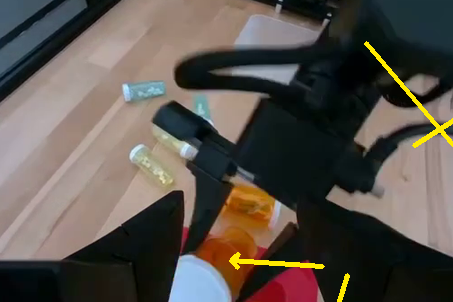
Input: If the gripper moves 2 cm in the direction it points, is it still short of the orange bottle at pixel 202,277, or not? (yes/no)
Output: yes
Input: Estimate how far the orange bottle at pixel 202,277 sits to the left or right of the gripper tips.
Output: left: 1.6 cm
